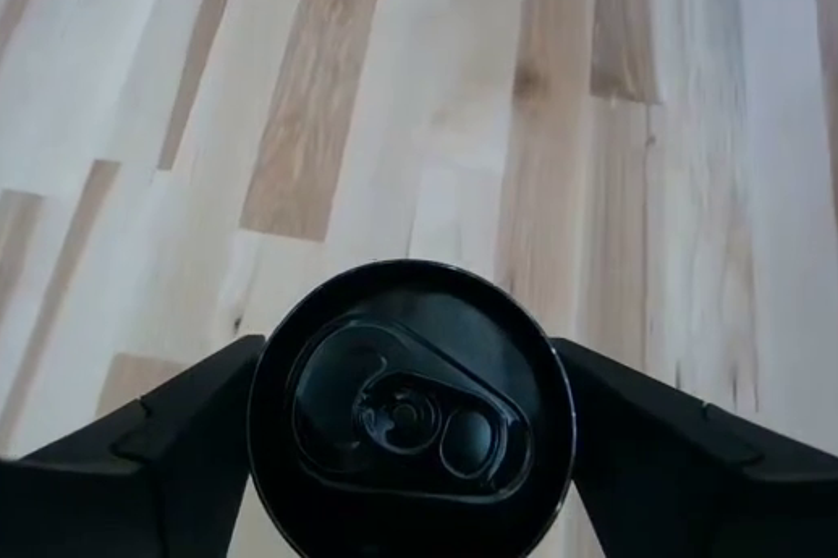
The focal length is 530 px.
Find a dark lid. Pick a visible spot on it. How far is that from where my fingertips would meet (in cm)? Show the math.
Where the fingertips would meet: pixel (407, 359), depth ≈ 10.9 cm
Dark lid: pixel (410, 422), depth ≈ 8.7 cm
Ahead = object depth - fingertip depth = 8.7 - 10.9 = -2.2 cm
Right of the fingertips ≈ -0.2 cm
Down from the fingertips ≈ 0.7 cm
Total distance = sqrt(ahead^2 + right^2 + down^2) = sqrt((-2.2)^2 + (-0.2)^2 + 0.7^2) = 2.3 cm
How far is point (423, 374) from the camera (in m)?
0.089
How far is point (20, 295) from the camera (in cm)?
27.0
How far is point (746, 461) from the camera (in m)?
0.059
